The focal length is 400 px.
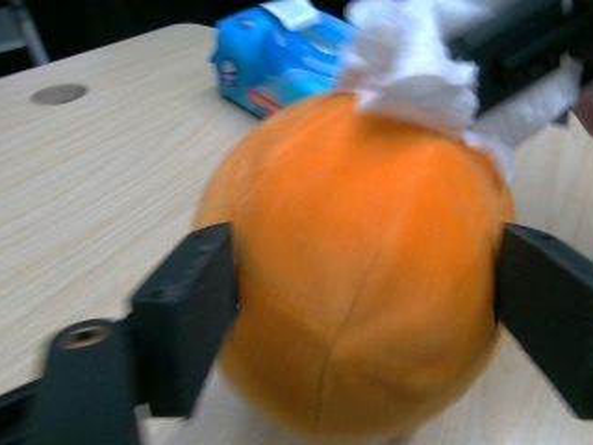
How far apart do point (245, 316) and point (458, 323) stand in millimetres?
51

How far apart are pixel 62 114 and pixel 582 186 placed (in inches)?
17.55

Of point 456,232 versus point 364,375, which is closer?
point 364,375

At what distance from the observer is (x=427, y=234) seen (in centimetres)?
9.2

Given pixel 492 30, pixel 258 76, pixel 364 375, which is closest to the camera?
pixel 364 375

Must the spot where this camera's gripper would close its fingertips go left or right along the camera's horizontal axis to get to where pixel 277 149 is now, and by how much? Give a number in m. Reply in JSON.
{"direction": "left", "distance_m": 0.024}

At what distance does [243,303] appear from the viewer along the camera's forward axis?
0.290 ft

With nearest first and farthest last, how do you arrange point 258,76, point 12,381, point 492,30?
point 492,30 → point 12,381 → point 258,76

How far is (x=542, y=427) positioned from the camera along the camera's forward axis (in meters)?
0.16

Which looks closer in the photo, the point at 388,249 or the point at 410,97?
the point at 388,249

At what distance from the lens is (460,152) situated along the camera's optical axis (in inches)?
4.28

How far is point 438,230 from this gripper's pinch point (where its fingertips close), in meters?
0.02

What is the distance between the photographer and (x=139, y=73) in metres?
0.45

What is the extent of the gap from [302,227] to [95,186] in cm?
26.0

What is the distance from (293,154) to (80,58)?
1.604 feet

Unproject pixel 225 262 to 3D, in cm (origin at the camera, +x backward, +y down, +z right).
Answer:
(-8.3, 0.8, -1.4)

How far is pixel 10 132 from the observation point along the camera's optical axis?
0.36 metres

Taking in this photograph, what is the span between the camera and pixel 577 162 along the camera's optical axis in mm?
311

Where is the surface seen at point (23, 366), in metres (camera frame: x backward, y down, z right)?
(-0.194, 0.066, -0.125)

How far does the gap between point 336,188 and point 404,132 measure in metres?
0.03

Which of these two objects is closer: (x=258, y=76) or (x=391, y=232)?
(x=391, y=232)

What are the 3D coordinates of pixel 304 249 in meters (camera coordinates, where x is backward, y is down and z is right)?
(-0.082, 0.005, 0.002)

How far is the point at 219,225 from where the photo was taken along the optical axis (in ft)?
0.30

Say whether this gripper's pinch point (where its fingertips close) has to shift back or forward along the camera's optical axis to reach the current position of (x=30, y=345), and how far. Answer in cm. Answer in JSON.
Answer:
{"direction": "forward", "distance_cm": 9.0}

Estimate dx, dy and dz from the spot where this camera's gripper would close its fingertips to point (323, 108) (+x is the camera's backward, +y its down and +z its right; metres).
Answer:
(-0.004, -0.040, -0.011)

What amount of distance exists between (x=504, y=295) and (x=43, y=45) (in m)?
2.19

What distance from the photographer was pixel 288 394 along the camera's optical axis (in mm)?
85
